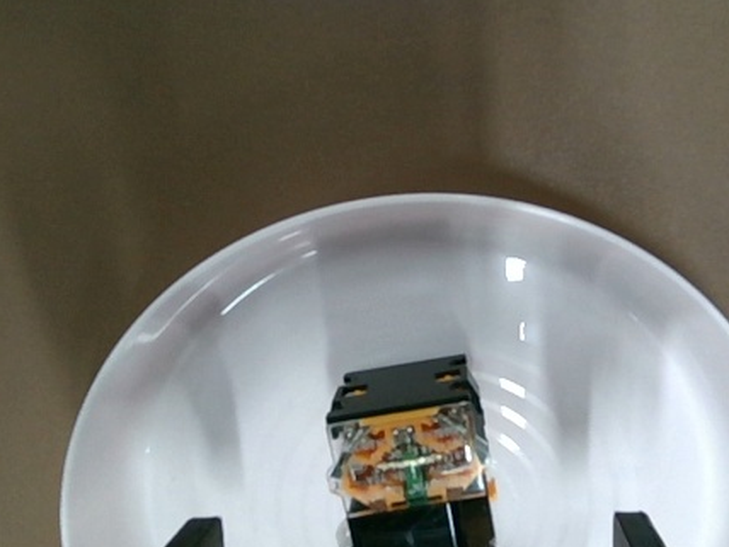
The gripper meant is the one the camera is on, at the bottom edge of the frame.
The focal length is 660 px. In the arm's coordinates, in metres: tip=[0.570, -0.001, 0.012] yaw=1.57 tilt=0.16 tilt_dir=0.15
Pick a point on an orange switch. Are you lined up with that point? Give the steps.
Orange switch: pixel (411, 462)
Going straight down, the gripper lands at: (418, 525)
Gap right in the picture ≈ -0.001 m
Gap up in the picture ≈ 0.024 m
Picture right, in the arm's axes = (cos(yaw), sin(yaw)) = (cos(1.57), sin(1.57)) = (0.001, 1.000)
Picture up, in the arm's axes = (-sin(yaw), cos(yaw)) = (-1.000, 0.001)
Move = gap right × picture right + gap up × picture up = -0.001 × (0.001, 1.000) + 0.024 × (-1.000, 0.001) = (-0.024, -0.001) m
Target = tip + move = (0.570, -0.001) + (-0.024, -0.001) = (0.546, -0.002) m
Length of the move = √((-0.024)² + (-0.001)²) = 0.024 m
Lined up (within 0.02 m)? 0.024 ≥ 0.02, so no
